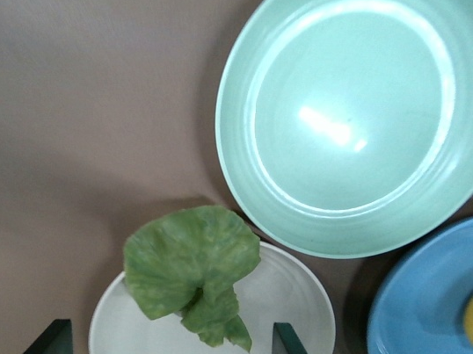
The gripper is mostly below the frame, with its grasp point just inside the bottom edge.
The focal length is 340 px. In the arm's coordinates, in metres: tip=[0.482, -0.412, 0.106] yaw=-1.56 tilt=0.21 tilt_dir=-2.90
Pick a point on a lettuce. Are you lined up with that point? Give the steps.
Lettuce: at (192, 268)
Where the gripper would land: (173, 271)
Gap right in the image ≈ 0.013 m
Gap up in the image ≈ 0.003 m
Image right, in the arm's axes = (cos(yaw), sin(yaw)) = (cos(-1.56), sin(-1.56)) = (0.011, -1.000)
Image up, in the arm's axes = (-sin(yaw), cos(yaw)) = (1.000, 0.011)
Move = gap right * image right + gap up * image up = 0.013 * (0.011, -1.000) + 0.003 * (1.000, 0.011) = (0.003, -0.013) m
New position = tip + move = (0.482, -0.412) + (0.003, -0.013) = (0.485, -0.425) m
Length of the move = sqrt(0.003^2 + (-0.013)^2) = 0.013 m
Lined up (within 0.02 m)? 0.013 < 0.02, so yes
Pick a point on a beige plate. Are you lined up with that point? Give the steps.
Beige plate: at (288, 303)
Where the gripper would land: (173, 271)
Gap right in the image ≈ 0.092 m
Gap up in the image ≈ -0.048 m
Image right, in the arm's axes = (cos(yaw), sin(yaw)) = (cos(-1.56), sin(-1.56)) = (0.011, -1.000)
Image up, in the arm's axes = (-sin(yaw), cos(yaw)) = (1.000, 0.011)
Move = gap right * image right + gap up * image up = 0.092 * (0.011, -1.000) + (-0.048) * (1.000, 0.011) = (-0.047, -0.093) m
New position = tip + move = (0.482, -0.412) + (-0.047, -0.093) = (0.435, -0.505) m
Length of the move = sqrt((-0.047)^2 + (-0.093)^2) = 0.104 m
Lined up (within 0.02 m)? 0.104 >= 0.02, so no
